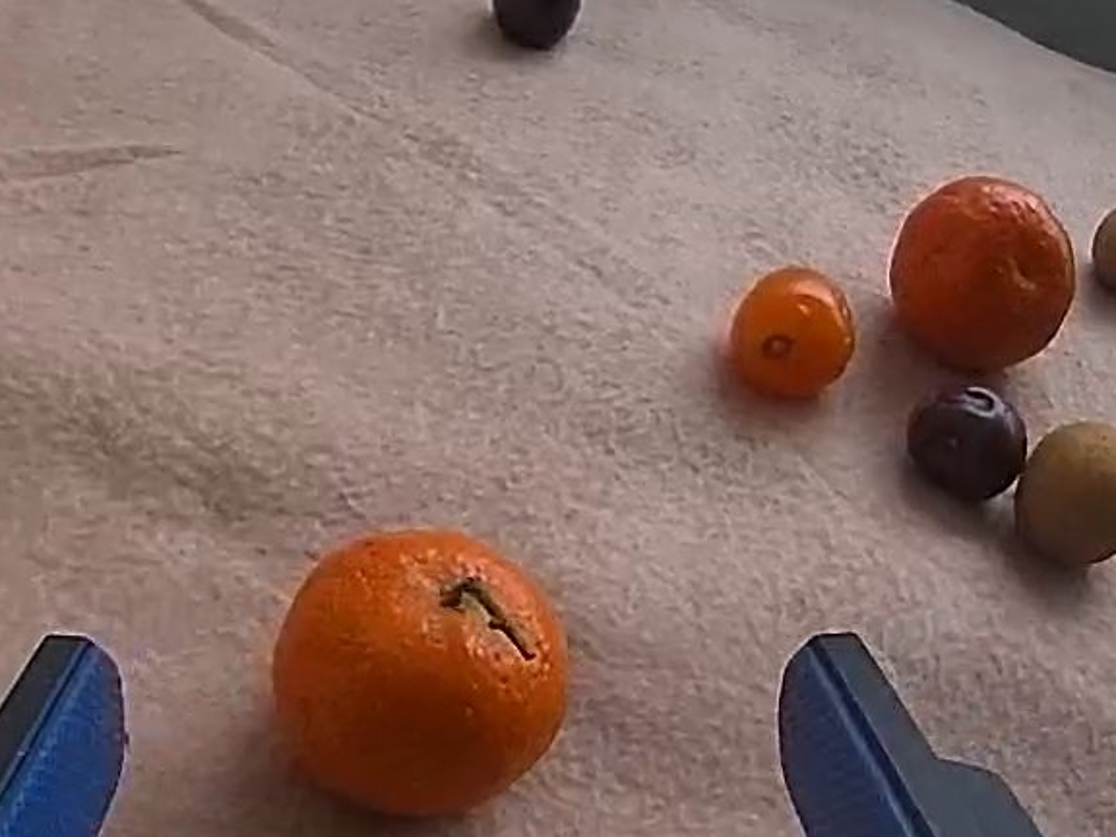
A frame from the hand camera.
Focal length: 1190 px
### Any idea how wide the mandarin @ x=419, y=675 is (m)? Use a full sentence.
For the mandarin @ x=419, y=675, the width is 0.036 m.

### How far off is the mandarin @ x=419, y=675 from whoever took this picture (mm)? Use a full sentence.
The camera sees the mandarin @ x=419, y=675 at a depth of 133 mm.

